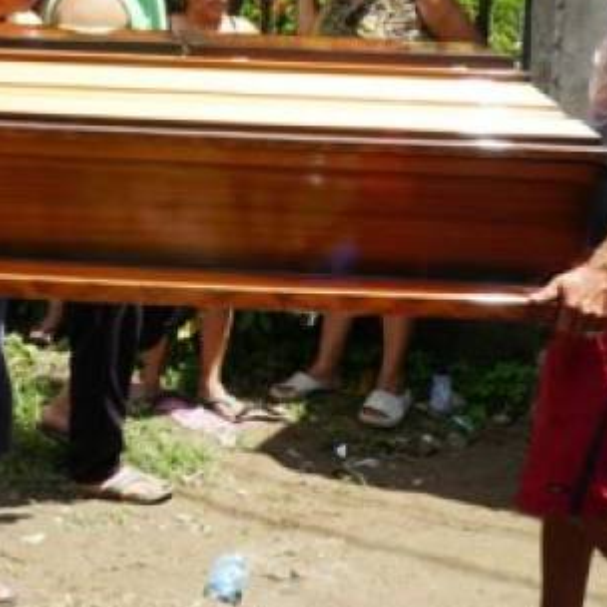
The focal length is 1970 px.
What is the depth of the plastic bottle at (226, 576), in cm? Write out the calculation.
Edges: (231, 553), (231, 606)
Actual size ≈ 13.8 cm
Size in the image = 606 − 553 = 53 px
Depth = focal length × actual size / size in the image = 1970 × 13.8 / 53 = 512.9 cm
